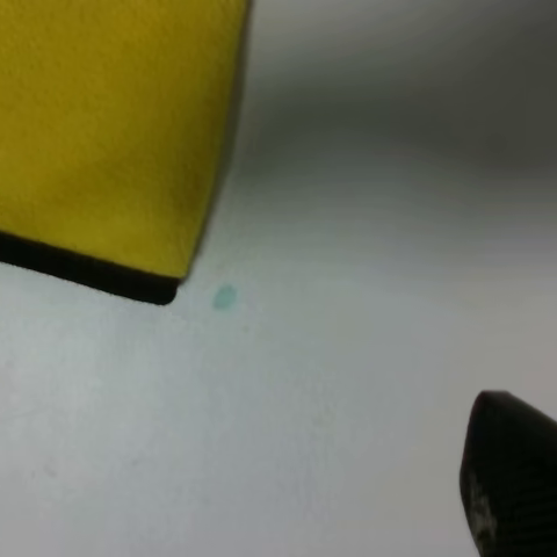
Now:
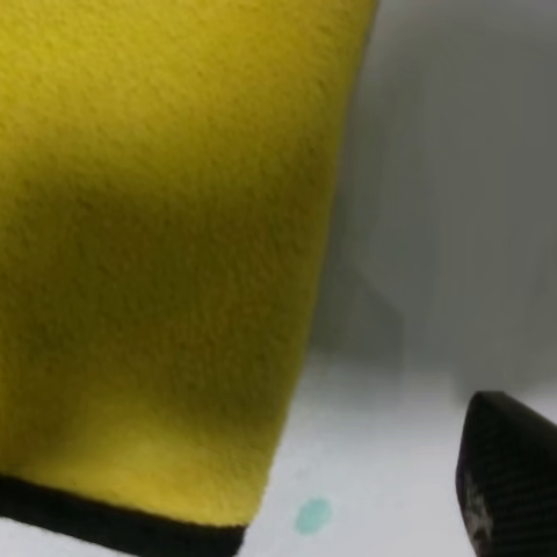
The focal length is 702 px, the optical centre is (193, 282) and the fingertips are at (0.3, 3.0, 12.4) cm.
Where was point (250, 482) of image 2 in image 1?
[178, 247]
